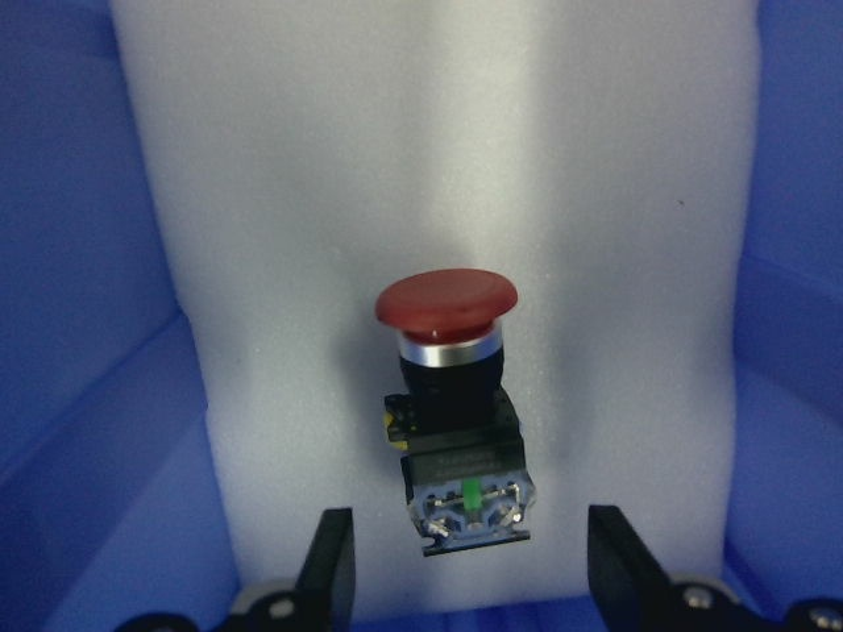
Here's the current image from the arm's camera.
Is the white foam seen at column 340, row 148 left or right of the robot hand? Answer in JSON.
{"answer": "left"}
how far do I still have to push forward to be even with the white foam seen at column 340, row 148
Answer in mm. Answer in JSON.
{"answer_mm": 26}
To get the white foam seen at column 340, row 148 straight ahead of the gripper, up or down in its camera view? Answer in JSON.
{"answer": "up"}
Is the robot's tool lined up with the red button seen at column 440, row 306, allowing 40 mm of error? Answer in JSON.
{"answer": false}
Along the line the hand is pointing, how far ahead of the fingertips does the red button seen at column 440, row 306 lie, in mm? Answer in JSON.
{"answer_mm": 9}
